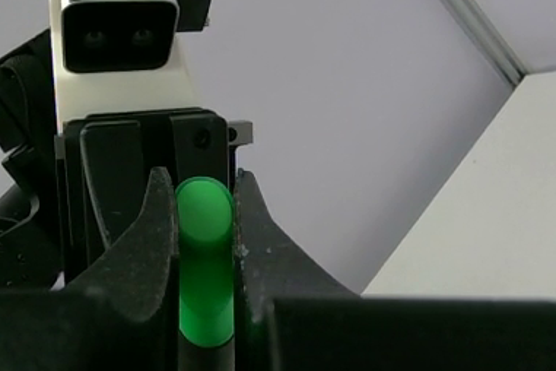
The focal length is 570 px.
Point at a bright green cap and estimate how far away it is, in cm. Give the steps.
Position in the image: (206, 202)
Edge pixels: (205, 177), (205, 346)
Span in pixels = 346 - 177 = 169 px
Physical span ~ 3.5 cm
Distance from the camera = focal length * physical span / span in pixels = 570 * 3.5 / 169 = 11.8 cm
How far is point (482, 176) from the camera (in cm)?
76.7
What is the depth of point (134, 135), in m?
0.200
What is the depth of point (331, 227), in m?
0.866
